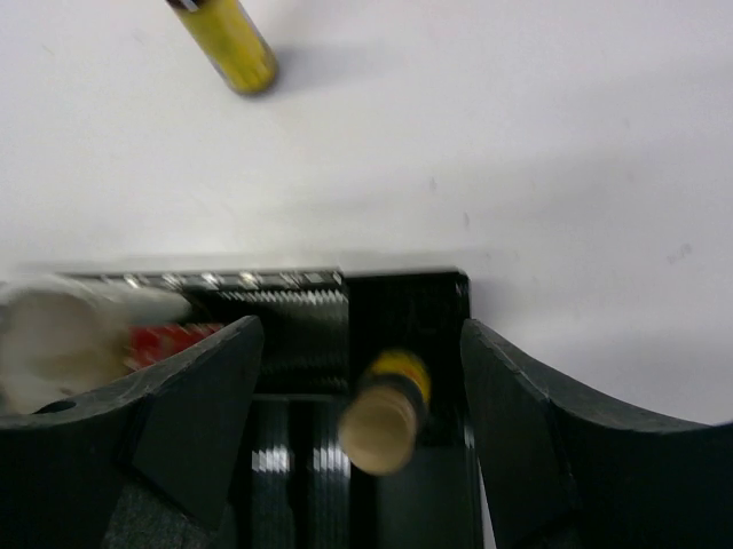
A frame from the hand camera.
camera depth of the spot at pixel x=641, y=365: 30.9cm
the spot at pixel x=371, y=28 z distance from camera: 35.0cm
the tray at x=407, y=300 z distance from camera: 32.5cm
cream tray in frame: false
yellow bottle (x, y): x=387, y=406
